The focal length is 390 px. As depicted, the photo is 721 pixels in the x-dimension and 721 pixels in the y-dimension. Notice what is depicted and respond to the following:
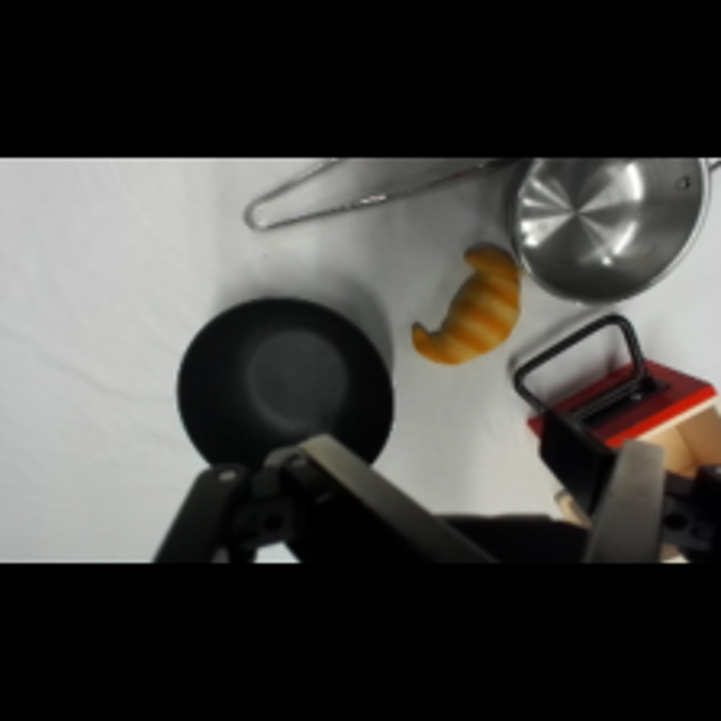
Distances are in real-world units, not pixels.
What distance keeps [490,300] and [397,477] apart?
0.665ft

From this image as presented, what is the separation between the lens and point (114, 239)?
33.4 cm

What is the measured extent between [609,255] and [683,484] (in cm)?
27.1

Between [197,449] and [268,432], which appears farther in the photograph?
[268,432]

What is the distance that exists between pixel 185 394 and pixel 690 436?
446 millimetres

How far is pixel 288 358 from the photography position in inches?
14.27

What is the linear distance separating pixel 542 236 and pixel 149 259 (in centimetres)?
33.3

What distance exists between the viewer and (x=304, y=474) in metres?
0.104

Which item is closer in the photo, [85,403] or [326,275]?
[326,275]

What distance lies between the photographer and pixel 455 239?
327 mm

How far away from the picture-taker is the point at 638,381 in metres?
0.318

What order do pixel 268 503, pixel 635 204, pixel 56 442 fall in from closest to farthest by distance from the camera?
1. pixel 268 503
2. pixel 635 204
3. pixel 56 442

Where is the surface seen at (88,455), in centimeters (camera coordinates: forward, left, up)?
(40.2, 28.3, -9.3)

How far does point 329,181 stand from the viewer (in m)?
0.315

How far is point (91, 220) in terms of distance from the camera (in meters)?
0.329

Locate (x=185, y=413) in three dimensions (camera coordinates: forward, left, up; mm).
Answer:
(331, 150, -41)

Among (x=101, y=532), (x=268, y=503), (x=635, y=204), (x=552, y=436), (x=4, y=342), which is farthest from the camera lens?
(x=101, y=532)

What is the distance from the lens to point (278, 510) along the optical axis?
0.104m

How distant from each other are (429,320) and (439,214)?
0.293 feet

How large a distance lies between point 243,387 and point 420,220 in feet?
0.719

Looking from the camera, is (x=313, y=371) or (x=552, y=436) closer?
(x=552, y=436)

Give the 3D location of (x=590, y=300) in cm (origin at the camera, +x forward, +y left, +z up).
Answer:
(30.2, -17.8, 5.0)

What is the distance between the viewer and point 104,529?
431 mm
